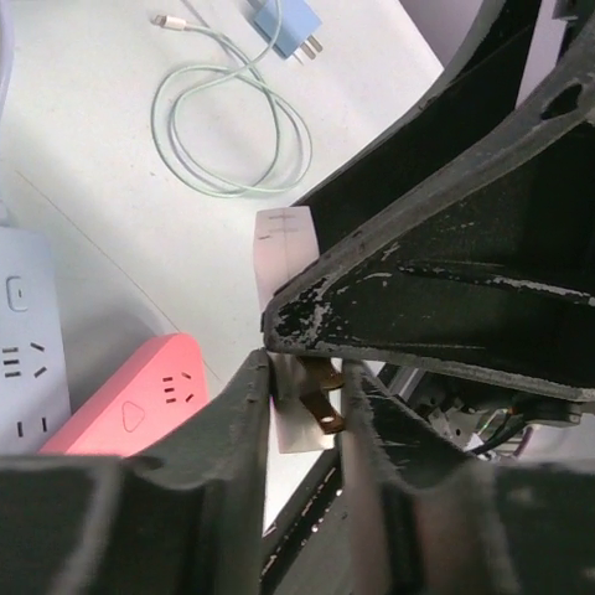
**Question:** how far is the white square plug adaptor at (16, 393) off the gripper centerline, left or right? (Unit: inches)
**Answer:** Left: 6.0 in.

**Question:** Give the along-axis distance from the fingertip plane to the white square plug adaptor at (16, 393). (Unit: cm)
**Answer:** Approx. 5.8 cm.

